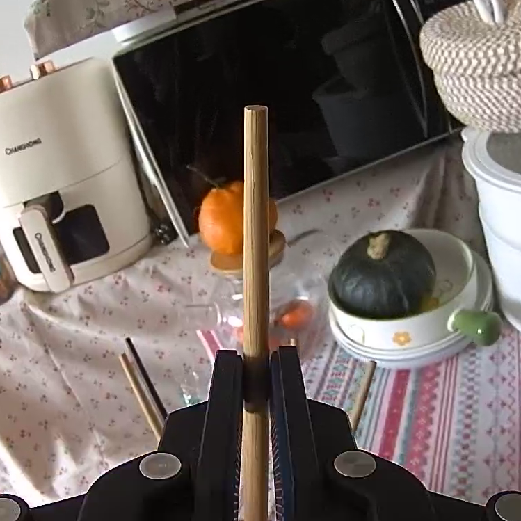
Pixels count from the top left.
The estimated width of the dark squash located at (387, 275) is 4.1 inches.
